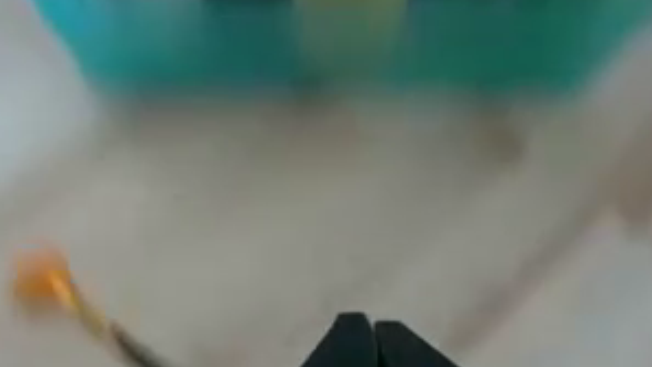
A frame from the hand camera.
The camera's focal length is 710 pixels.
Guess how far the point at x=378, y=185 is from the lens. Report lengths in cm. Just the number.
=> 30.1
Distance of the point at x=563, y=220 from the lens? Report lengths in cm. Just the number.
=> 30.0
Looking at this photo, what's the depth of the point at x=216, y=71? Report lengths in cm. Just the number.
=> 30.7
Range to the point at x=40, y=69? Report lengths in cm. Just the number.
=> 31.7
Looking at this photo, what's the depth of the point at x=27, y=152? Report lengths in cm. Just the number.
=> 29.6
